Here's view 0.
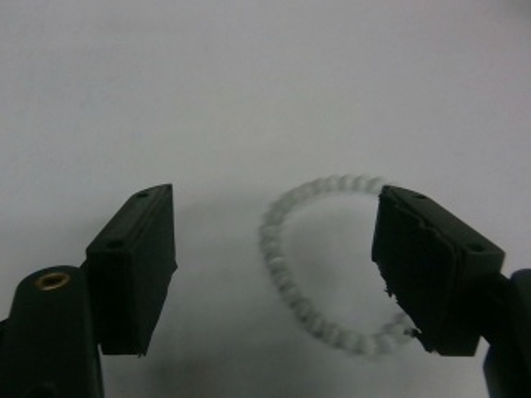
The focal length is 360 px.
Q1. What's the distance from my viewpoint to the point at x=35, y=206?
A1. 12.0 centimetres

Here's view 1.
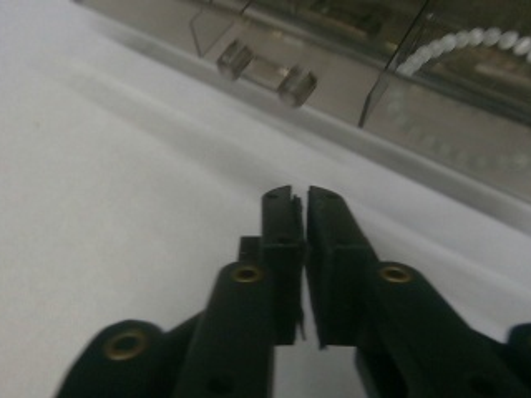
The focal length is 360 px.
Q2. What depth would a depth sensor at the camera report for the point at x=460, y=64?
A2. 16.1 centimetres

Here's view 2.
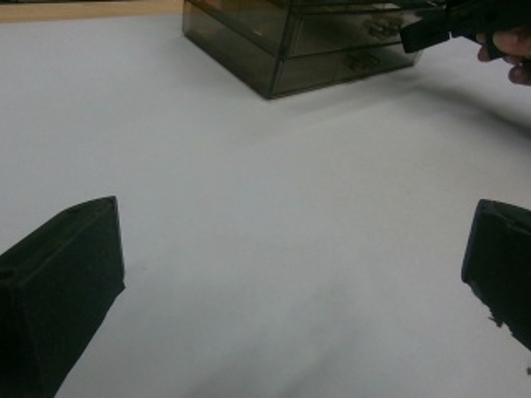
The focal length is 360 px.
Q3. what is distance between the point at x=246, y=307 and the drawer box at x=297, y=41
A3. 20.1 centimetres

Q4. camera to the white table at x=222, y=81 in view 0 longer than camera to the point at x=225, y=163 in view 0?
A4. yes

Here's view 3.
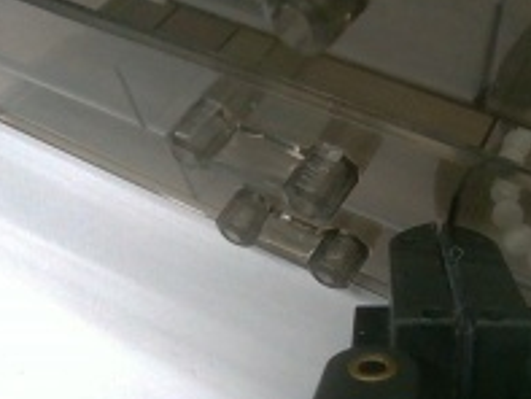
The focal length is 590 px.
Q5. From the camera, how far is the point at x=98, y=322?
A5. 15.6 centimetres

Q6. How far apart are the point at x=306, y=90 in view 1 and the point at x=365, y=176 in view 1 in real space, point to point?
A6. 5.5 centimetres

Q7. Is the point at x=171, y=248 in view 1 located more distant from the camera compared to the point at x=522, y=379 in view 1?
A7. yes

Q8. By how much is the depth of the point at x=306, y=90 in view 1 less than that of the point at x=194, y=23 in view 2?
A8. 20.3 centimetres

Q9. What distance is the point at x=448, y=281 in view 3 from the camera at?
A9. 7.9 centimetres

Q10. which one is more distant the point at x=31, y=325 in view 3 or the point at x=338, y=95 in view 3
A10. the point at x=31, y=325 in view 3

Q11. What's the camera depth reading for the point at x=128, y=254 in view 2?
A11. 16.2 centimetres

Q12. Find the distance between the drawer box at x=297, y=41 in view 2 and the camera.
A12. 26.7 centimetres

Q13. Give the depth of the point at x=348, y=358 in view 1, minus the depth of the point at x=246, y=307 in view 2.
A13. -3.2 centimetres

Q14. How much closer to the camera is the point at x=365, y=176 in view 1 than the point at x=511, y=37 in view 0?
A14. 5.1 centimetres

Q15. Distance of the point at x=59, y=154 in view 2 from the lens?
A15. 19.6 centimetres

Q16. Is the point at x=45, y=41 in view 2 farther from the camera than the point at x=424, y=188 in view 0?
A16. yes

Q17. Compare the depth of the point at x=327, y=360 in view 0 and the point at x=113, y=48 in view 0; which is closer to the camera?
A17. the point at x=327, y=360 in view 0

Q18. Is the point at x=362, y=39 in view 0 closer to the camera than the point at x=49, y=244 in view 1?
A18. no

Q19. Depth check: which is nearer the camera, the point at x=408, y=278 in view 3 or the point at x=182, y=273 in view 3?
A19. the point at x=408, y=278 in view 3

